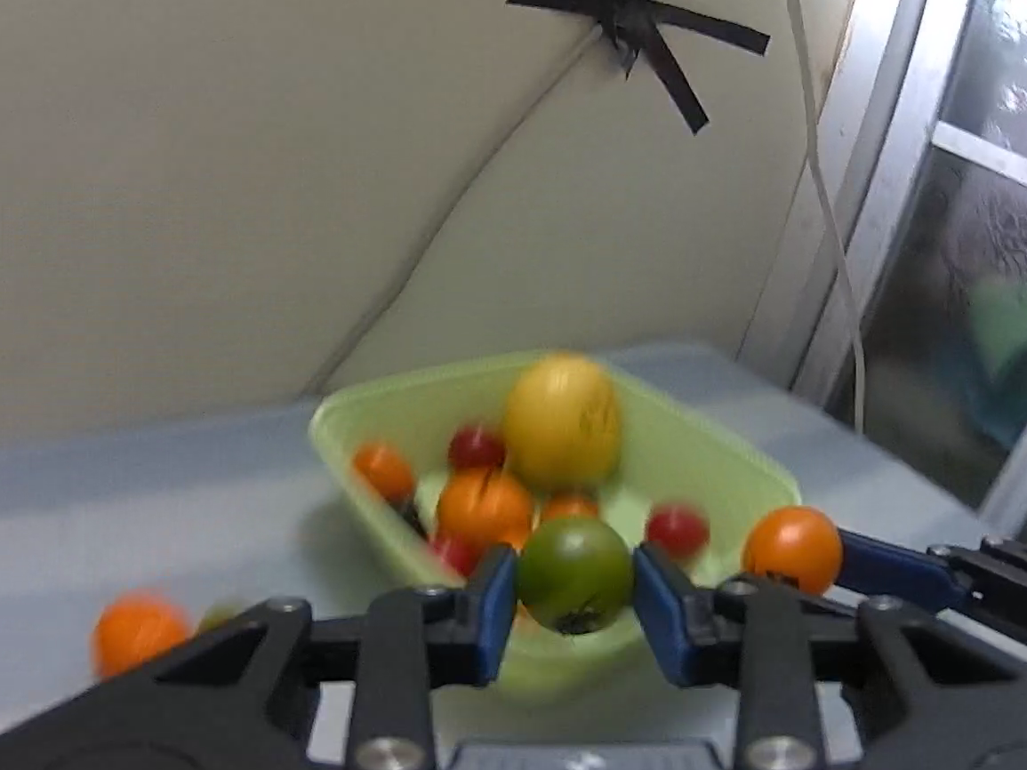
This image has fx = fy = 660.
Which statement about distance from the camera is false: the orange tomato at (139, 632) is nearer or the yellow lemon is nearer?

the yellow lemon is nearer

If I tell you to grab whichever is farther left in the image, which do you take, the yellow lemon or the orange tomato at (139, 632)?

the orange tomato

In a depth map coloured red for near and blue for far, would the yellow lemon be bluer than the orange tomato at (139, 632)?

yes

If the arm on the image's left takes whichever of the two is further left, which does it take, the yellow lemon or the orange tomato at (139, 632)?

the orange tomato

